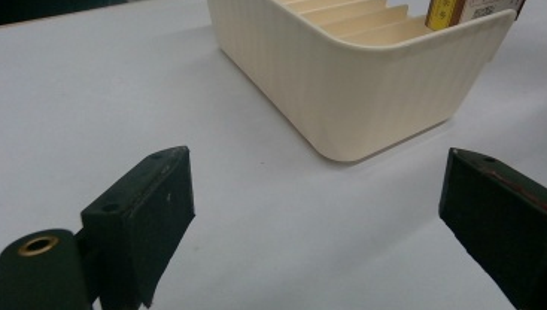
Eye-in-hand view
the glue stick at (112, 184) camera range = Not found
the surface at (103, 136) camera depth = 31.4 centimetres
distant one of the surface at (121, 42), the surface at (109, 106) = The surface at (121, 42)
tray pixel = (356, 94)
